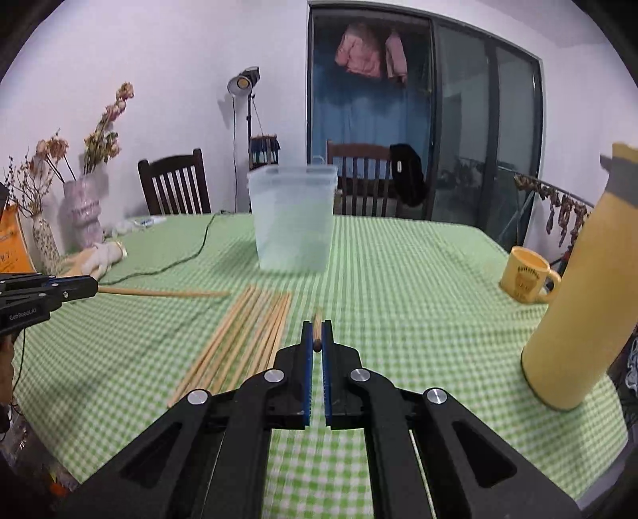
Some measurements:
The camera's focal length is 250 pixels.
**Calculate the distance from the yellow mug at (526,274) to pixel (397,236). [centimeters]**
33.6 cm or so.

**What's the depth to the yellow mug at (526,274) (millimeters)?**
It's 328 mm away.

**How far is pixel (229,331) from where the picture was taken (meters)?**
Roughly 0.307 m from the viewpoint.

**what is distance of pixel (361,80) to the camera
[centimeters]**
Pixel (361,80) sits about 239.1 cm away.

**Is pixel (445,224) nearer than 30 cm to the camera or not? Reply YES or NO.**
NO.

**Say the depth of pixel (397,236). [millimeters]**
Estimated at 598 mm.

